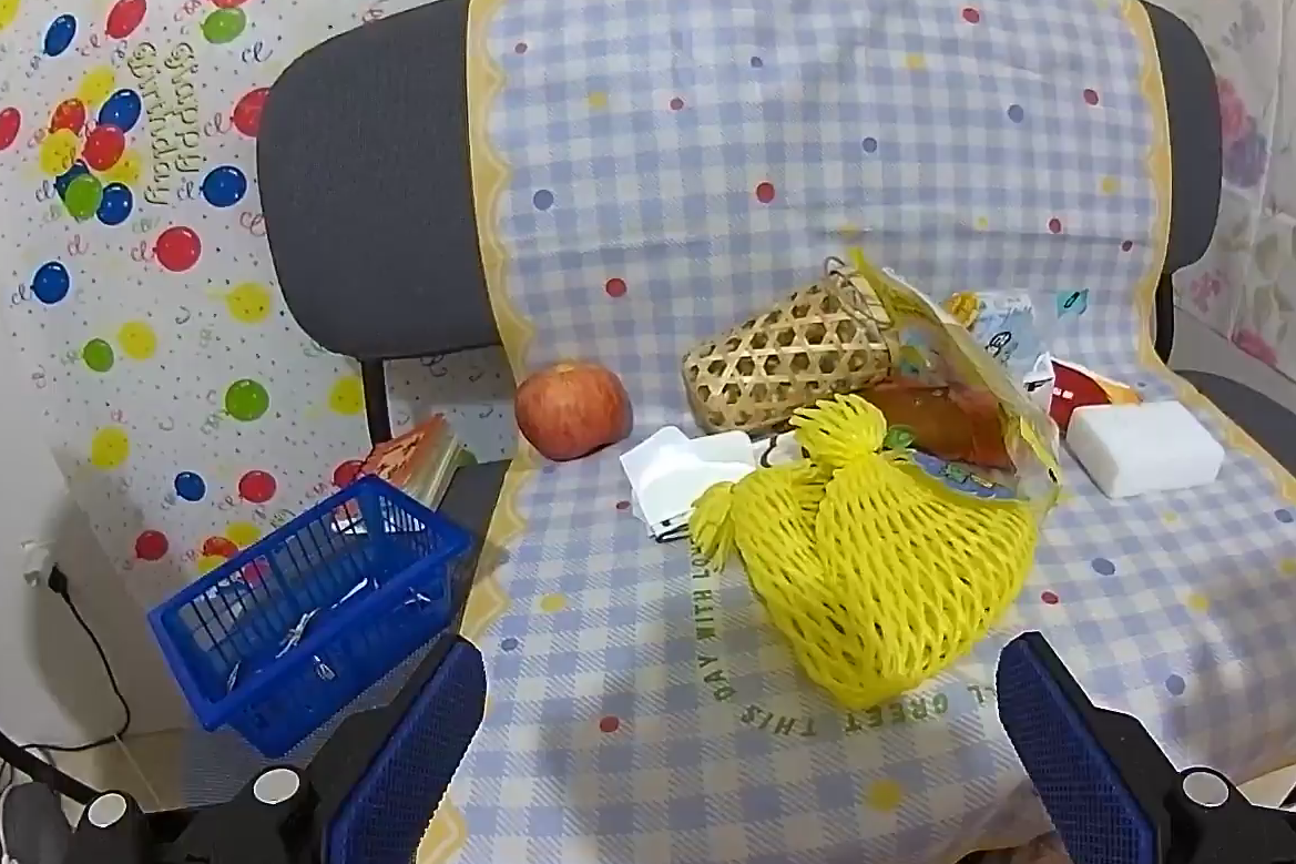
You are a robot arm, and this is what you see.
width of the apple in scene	0.081 m
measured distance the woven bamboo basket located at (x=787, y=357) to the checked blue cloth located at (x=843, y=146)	0.170 m
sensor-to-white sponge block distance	0.395 m
